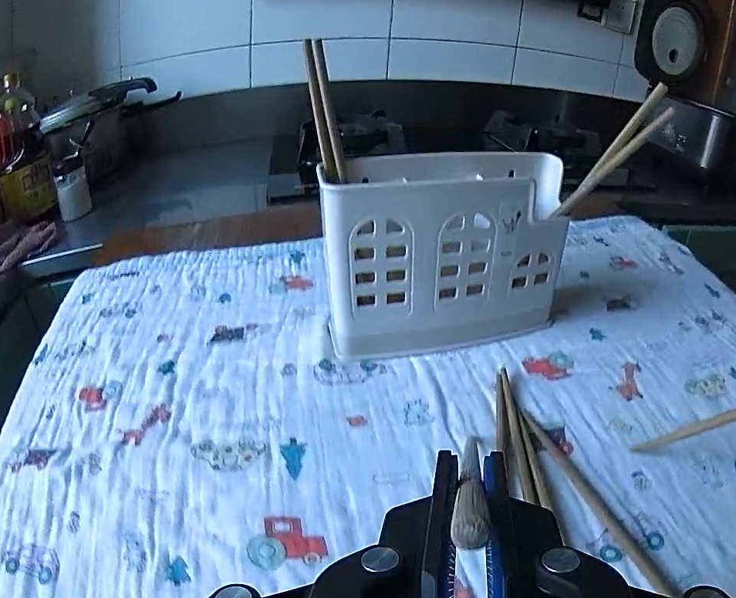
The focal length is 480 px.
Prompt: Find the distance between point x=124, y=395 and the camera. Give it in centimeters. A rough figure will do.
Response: About 35 cm

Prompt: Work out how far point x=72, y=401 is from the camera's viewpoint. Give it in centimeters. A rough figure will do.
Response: About 34 cm

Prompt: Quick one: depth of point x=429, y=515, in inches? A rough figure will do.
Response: About 3 in

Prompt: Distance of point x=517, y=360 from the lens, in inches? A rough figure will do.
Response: About 14 in

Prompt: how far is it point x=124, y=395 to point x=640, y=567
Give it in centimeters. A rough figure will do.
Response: About 39 cm

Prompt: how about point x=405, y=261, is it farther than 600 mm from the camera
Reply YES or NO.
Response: NO

